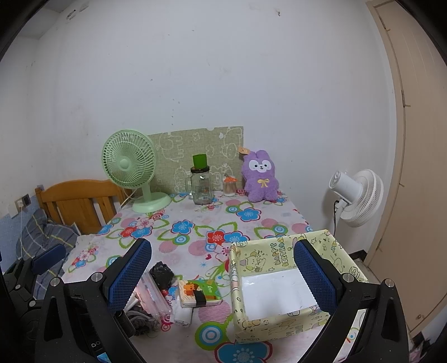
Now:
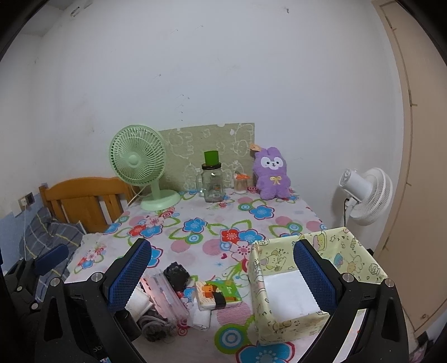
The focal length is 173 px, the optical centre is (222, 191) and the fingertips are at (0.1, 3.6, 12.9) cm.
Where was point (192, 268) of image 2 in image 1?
[178, 268]
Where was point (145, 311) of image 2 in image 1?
[131, 306]
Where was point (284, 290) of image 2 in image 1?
[266, 291]
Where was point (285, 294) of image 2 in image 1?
[266, 295]
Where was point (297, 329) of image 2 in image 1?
[269, 329]
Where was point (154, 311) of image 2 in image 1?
[139, 307]
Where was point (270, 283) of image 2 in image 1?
[250, 283]
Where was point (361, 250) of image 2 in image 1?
[342, 253]
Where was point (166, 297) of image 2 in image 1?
[150, 294]
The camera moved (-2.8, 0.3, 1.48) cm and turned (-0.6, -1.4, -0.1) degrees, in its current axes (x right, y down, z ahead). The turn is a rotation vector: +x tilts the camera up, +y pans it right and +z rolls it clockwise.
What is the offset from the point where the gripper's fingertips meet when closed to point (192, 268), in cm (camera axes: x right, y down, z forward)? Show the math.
In image 1: (178, 268)
Lens distortion: small
Without the rotation = (178, 268) rotated by (0.6, 1.4, 0.1) degrees = (183, 265)
Disparity in x = 183 - 192 = -9 px, too small to triangulate
Estimated depth ≈ 35.2 cm
Right of the camera ≈ -6.5 cm
Down from the camera ≈ 17.0 cm
Offset = (right, down, depth) - fingertips = (-6.5, 17.0, 35.2) - (0.1, 3.6, 12.9) = (-6.6, 13.4, 22.3) cm
Would the fingertips close on that exact spot? no
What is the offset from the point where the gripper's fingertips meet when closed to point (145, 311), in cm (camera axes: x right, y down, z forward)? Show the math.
In image 1: (131, 306)
Lens distortion: too large to triangulate
Estimated depth ≈ 20.5 cm
Right of the camera ≈ -12.1 cm
Down from the camera ≈ 19.0 cm
Offset = (right, down, depth) - fingertips = (-12.1, 19.0, 20.5) - (0.1, 3.6, 12.9) = (-12.2, 15.4, 7.6) cm
Would the fingertips close on that exact spot? no
